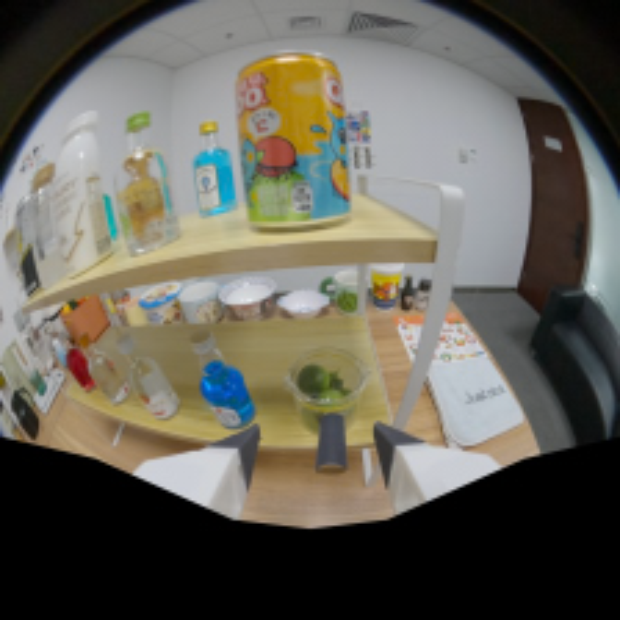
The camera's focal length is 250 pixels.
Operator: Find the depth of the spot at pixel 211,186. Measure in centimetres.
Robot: 18.2 centimetres
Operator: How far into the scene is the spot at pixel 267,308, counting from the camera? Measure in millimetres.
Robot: 599 millimetres
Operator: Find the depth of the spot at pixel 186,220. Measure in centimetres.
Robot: 21.1 centimetres
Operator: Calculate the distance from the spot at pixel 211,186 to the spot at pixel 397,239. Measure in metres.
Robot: 0.174 metres
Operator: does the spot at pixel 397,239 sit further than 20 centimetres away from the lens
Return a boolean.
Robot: False
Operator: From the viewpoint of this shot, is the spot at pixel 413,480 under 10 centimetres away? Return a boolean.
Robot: True
